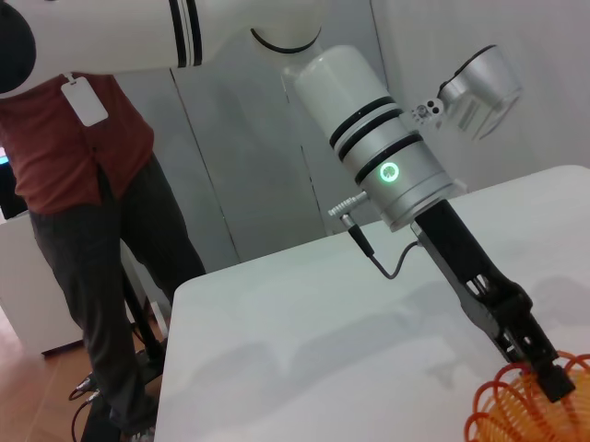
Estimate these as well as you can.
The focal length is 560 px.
Range to the red shirt at column 83, row 138 in meters? 1.22 meters.
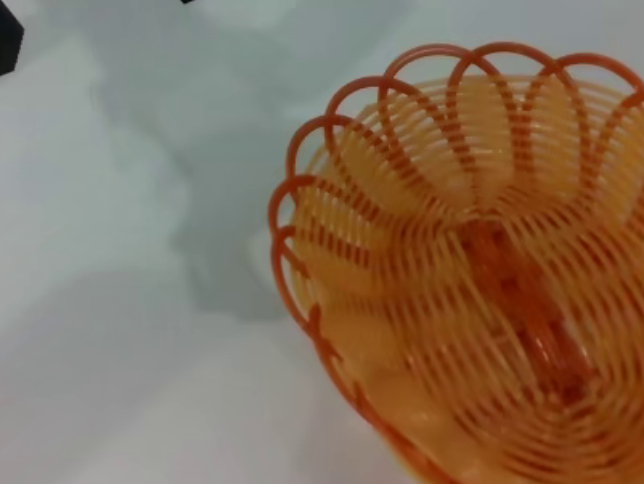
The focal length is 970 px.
Range to point column 323, row 415 in meters? 0.32 meters.
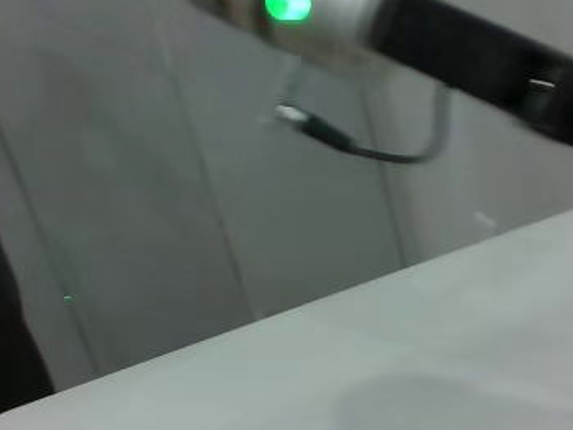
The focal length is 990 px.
Range to point column 191, row 152 in meters? 2.11 meters.
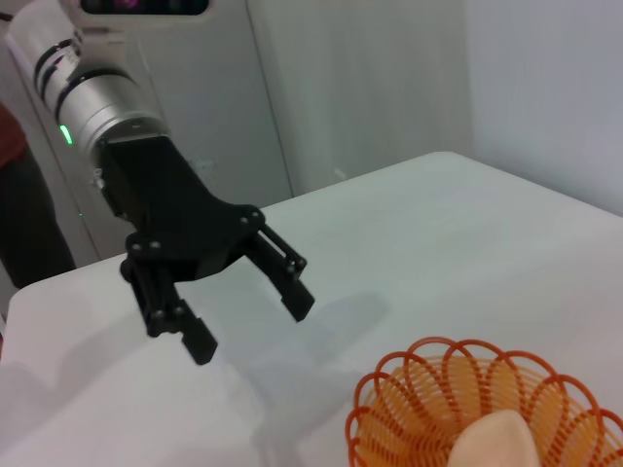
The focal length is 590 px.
Range to the basket at column 409, row 399 in meters? 0.38 meters.
